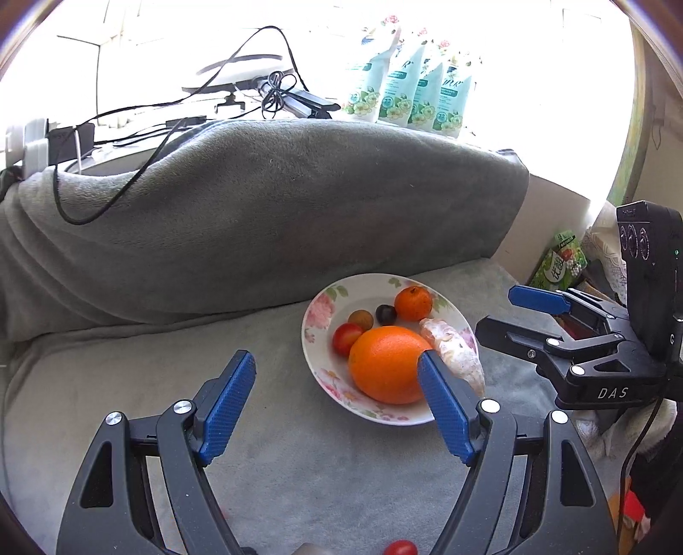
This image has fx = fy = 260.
depth to the mandarin at pixel (413,303):
25.9 centimetres
the red tomato at pixel (346,337) vs the green packet at pixel (559,260) farther:
the green packet
the floral plate at pixel (324,299) depth from viewpoint:
27.1 centimetres
camera-nearest of the point at (242,492) and the brown longan at pixel (360,318):
the point at (242,492)
the peeled pomelo segment at pixel (452,354) depth value:
19.1 centimetres
extra depth of the point at (398,227) over the point at (199,304):
5.4 centimetres
sensor-to-dark grape at pixel (386,314) distance:
27.8 centimetres
viewer distance to the point at (267,296):
27.6 centimetres
